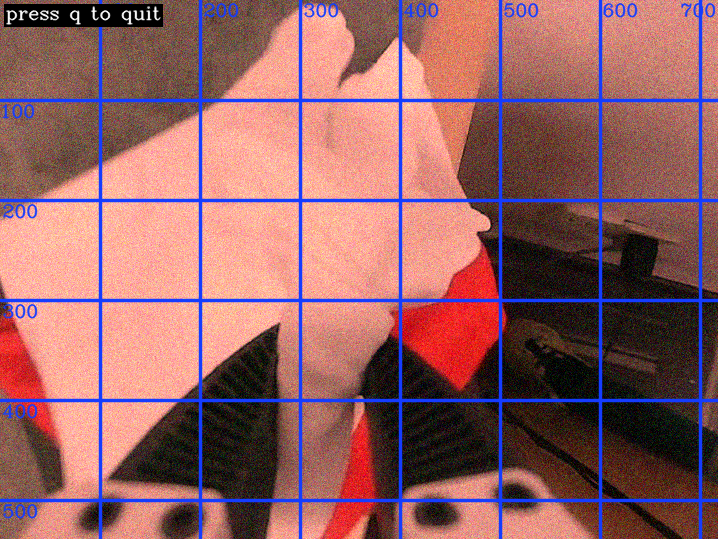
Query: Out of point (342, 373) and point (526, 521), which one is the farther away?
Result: Point (342, 373)
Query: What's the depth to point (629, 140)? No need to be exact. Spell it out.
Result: Four hundred eighty-six millimetres
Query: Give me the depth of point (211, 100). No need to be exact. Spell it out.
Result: Two hundred forty millimetres
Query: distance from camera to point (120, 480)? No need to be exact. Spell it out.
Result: Eighty millimetres
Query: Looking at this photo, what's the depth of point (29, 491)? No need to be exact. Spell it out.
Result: Two hundred sixty-eight millimetres
